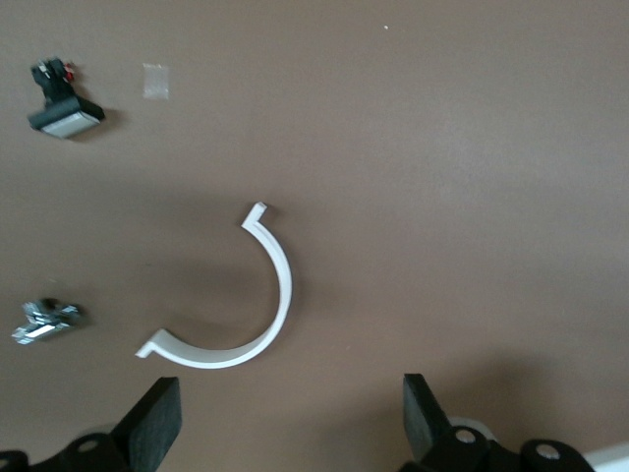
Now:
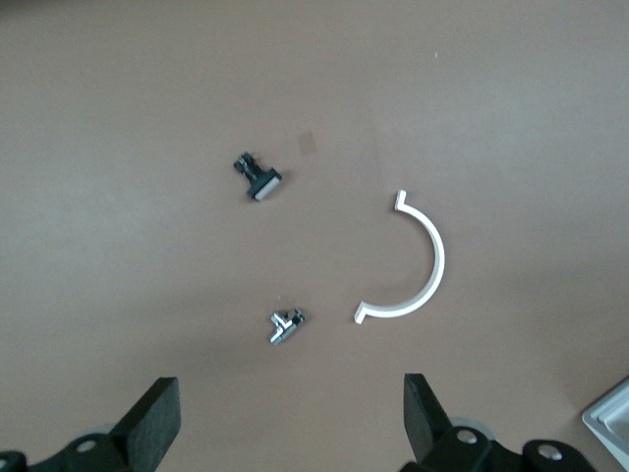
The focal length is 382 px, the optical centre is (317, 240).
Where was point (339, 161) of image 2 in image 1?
[193, 127]
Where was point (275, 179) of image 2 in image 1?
[81, 116]
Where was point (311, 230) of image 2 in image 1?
[123, 208]
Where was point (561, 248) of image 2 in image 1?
[448, 359]
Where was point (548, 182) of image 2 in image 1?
[467, 269]
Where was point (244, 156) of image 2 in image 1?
[50, 63]
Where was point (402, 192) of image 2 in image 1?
[259, 207]
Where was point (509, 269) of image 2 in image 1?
[370, 361]
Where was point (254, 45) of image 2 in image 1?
out of view
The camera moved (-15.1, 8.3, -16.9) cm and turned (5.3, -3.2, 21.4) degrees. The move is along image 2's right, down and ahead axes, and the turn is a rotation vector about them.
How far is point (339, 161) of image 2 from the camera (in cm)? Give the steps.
Match in image 1: (193, 127)
Lens distortion: small
Corrected for the turn = (193, 127) rotated by (-5.3, 3.2, -21.4) degrees = (193, 212)
Disparity in x = 193 − 339 = -146 px
Pixels from centre = 193 − 317 = -124 px
Depth = (focal length × move right − pixels from centre × move ahead) ÷ disparity = (382 × (-15.1) − (-124) × (-16.9)) ÷ (-146) = (-5768.2 − 2095.6) ÷ (-146) = -7863.8 ÷ (-146) = 53.9 cm
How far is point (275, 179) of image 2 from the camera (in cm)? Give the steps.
Match in image 1: (81, 116)
Lens distortion: small
Corrected for the turn = (81, 116) rotated by (-5.3, 3.2, -21.4) degrees = (91, 242)
Disparity in x = 91 − 275 = -184 px
Pixels from centre = 91 − 317 = -226 px
Depth = (focal length × move right − pixels from centre × move ahead) ÷ disparity = (382 × (-15.1) − (-226) × (-16.9)) ÷ (-184) = (-5768.2 − 3819.4) ÷ (-184) = -9587.6 ÷ (-184) = 52.1 cm
